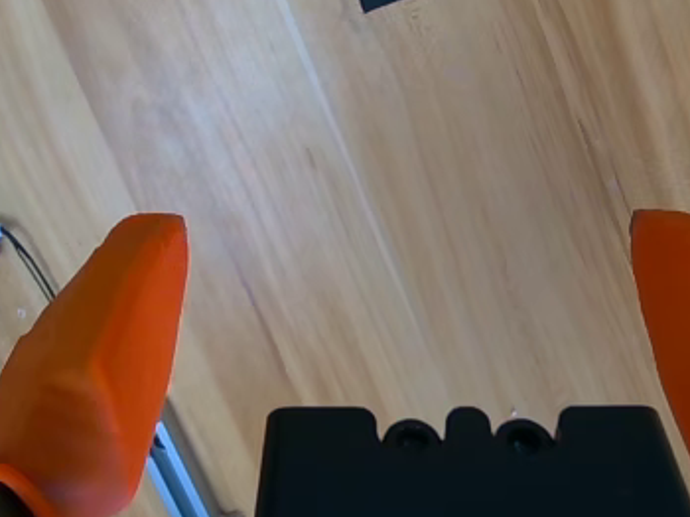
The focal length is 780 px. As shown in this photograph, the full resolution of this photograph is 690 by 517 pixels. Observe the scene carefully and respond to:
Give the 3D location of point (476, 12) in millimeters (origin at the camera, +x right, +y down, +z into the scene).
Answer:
(54, -100, 307)

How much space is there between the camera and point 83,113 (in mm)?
319

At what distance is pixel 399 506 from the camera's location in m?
0.074

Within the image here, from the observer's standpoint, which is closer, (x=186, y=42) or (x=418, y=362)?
(x=186, y=42)

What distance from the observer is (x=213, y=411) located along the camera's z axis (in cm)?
35.1

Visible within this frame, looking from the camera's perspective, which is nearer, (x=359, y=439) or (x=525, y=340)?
(x=359, y=439)

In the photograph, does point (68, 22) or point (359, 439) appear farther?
point (68, 22)

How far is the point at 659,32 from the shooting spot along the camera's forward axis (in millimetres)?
308

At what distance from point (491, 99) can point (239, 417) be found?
17.7 centimetres

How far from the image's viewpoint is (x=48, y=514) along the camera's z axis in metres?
0.093

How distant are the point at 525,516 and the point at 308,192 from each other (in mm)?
261

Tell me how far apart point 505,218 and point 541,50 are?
7.2 centimetres

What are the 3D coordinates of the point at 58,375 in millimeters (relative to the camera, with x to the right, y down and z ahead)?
(-36, 15, 101)

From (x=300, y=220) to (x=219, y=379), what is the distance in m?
0.080

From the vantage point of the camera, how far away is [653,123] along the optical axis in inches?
12.49

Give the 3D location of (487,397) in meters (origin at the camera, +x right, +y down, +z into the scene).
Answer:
(0.064, 0.061, 0.348)

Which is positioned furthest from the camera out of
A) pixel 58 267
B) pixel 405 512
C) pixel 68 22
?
pixel 58 267

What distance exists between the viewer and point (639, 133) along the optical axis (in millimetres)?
318

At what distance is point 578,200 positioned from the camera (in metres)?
0.326

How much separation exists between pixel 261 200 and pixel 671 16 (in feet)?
0.614

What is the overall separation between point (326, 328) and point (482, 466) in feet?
0.867

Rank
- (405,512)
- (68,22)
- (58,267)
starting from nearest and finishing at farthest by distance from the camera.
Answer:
(405,512)
(68,22)
(58,267)

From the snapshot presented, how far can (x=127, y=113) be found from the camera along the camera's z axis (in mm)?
319
